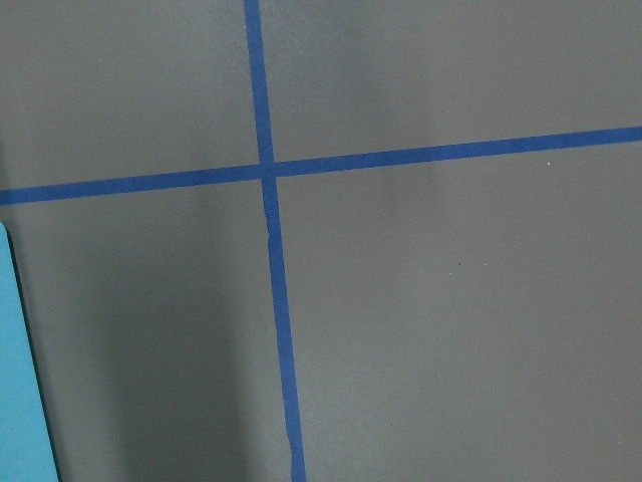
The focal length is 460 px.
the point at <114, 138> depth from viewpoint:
12.1 inches
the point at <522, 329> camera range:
12.7 inches
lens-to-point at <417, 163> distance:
12.5 inches
